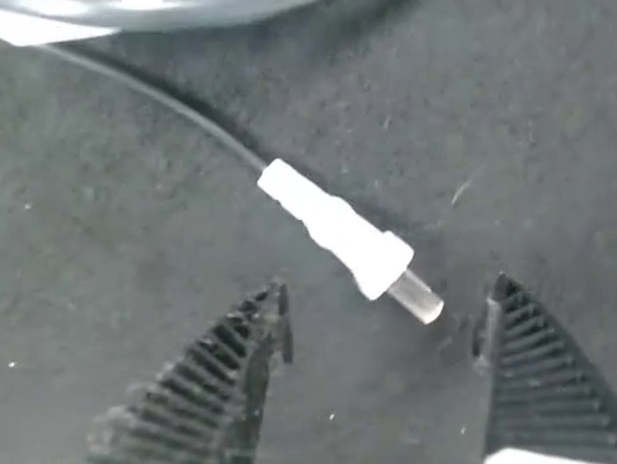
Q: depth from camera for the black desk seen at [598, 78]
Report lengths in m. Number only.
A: 0.132
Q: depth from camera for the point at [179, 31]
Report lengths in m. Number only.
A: 0.128
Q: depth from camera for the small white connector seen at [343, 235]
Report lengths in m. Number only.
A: 0.142
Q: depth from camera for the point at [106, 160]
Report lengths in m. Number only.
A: 0.140
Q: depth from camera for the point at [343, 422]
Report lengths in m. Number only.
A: 0.176
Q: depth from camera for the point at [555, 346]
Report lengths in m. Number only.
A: 0.101
